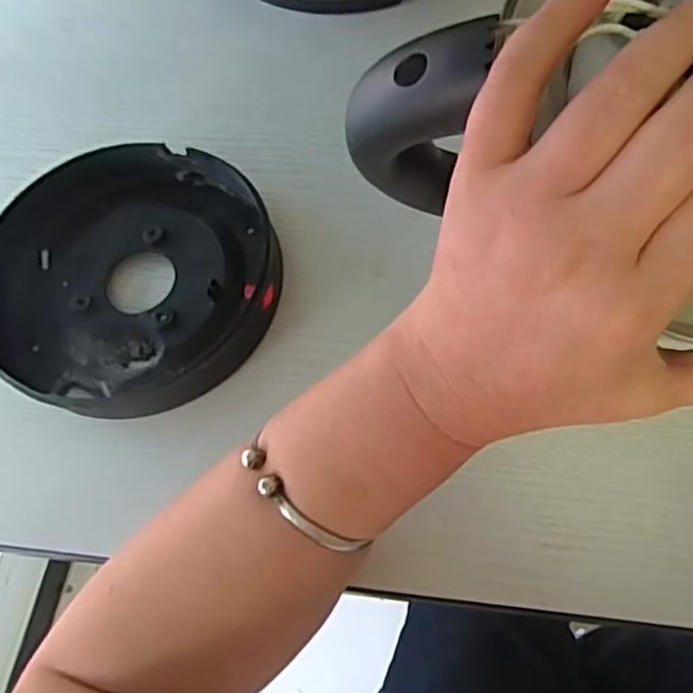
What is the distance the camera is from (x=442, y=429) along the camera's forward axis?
20.9cm

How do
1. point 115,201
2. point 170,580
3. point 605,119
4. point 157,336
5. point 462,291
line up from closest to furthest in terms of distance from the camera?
point 605,119, point 462,291, point 170,580, point 157,336, point 115,201

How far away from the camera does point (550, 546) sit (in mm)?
290

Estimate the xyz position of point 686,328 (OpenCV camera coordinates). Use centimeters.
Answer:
(10.5, -0.6, 18.5)

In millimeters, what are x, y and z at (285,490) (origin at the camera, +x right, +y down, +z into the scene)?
(-19, 51, 237)

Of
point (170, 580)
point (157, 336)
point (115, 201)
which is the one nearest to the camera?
point (170, 580)

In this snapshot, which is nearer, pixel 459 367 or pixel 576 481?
pixel 459 367

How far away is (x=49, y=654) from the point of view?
0.921ft

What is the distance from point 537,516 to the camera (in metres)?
0.297

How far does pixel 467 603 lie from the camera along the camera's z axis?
28.9cm

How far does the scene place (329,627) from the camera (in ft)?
3.212

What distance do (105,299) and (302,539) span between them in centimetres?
20.6

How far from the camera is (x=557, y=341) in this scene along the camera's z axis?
17.0 cm

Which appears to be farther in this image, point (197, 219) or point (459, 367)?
point (197, 219)

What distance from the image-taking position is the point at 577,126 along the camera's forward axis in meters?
0.153

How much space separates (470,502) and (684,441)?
0.358ft

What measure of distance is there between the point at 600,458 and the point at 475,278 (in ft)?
0.541

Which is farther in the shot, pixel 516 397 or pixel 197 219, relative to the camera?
pixel 197 219

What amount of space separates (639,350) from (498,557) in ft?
0.538

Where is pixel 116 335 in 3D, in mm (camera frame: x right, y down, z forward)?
(-116, -5, 376)

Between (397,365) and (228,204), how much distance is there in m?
0.221

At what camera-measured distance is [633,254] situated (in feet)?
0.503
